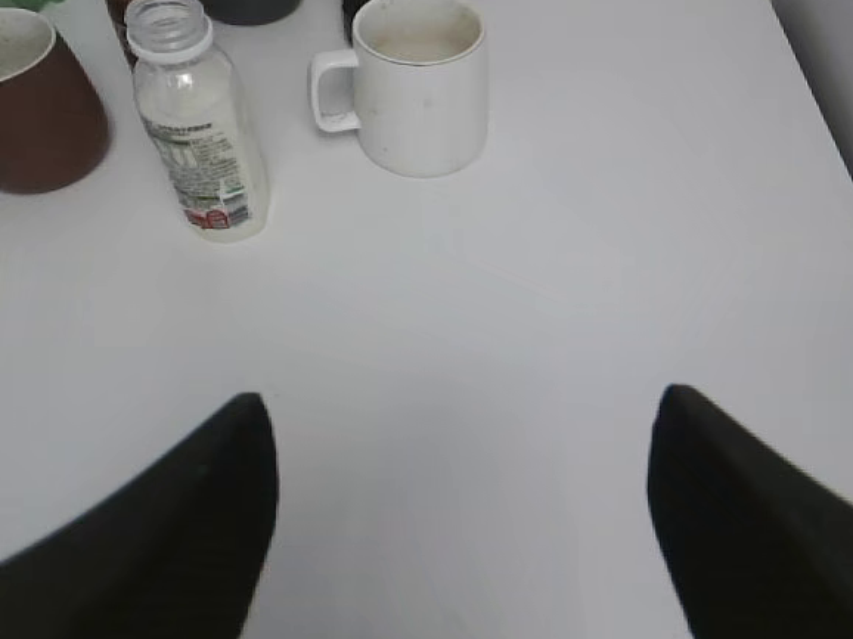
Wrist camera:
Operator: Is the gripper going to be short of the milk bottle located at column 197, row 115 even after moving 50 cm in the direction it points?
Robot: no
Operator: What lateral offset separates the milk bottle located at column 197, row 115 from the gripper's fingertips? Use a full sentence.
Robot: To be in line with the milk bottle located at column 197, row 115, the fingertips should slide 131 mm left.
